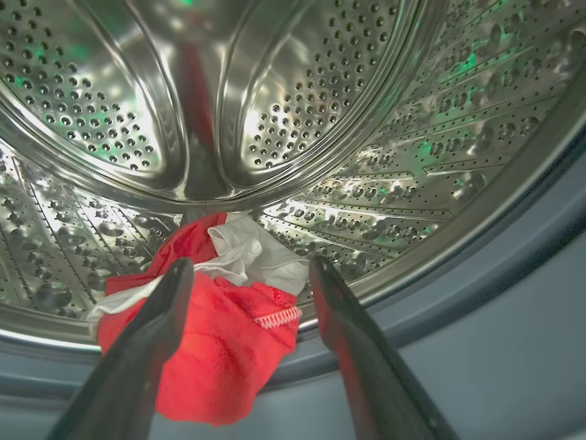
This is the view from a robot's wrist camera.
Depth-wise, which is further back, the spot at column 249, row 21 or the spot at column 171, row 154?
the spot at column 171, row 154

Estimate the distance between the camera and the spot at column 65, row 33. [inches] No need to be exact.
11 inches

How much distance separates the camera from the spot at column 88, row 52? [inches] No need to be exact.
11 inches

For this image, is the camera closer to the spot at column 206, row 19 or not, when compared with the spot at column 157, row 153? Answer yes or no.
yes

